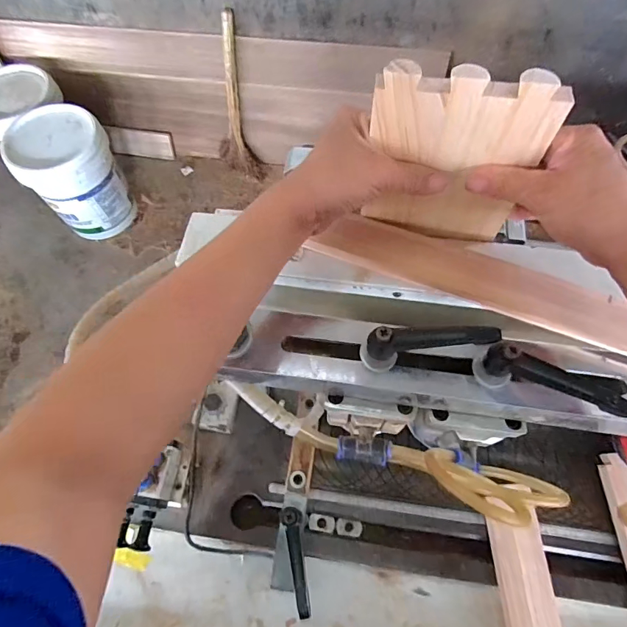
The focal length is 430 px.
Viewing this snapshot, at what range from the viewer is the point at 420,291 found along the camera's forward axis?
0.365 meters

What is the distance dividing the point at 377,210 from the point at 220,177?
1459 mm

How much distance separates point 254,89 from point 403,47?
534mm

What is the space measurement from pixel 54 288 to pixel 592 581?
1655 mm

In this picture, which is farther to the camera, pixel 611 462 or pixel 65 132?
pixel 65 132

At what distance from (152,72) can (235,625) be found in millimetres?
1762

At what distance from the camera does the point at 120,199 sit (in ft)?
5.061

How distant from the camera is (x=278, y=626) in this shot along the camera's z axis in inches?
17.40

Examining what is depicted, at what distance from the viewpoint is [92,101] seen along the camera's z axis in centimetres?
171.1

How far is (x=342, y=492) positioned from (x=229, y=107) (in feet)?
4.904

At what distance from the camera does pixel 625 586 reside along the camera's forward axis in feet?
1.397

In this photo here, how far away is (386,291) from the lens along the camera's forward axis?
370mm

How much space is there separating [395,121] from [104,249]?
1.557 meters

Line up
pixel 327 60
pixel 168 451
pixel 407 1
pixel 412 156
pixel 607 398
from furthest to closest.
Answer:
pixel 327 60, pixel 407 1, pixel 168 451, pixel 412 156, pixel 607 398

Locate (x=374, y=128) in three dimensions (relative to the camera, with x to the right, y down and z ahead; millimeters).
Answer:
(42, -127, 295)

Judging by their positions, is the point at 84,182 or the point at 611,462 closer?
the point at 611,462

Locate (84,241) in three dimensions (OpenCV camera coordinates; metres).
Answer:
(-0.856, -0.271, 1.598)

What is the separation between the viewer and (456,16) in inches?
51.52

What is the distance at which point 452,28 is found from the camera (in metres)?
1.337

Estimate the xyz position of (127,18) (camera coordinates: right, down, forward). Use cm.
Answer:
(-62.2, -98.6, 143.2)

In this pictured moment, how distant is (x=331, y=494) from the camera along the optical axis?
47.2 centimetres

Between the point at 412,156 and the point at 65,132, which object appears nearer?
the point at 412,156

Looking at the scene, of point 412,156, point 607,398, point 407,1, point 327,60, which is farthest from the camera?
point 327,60
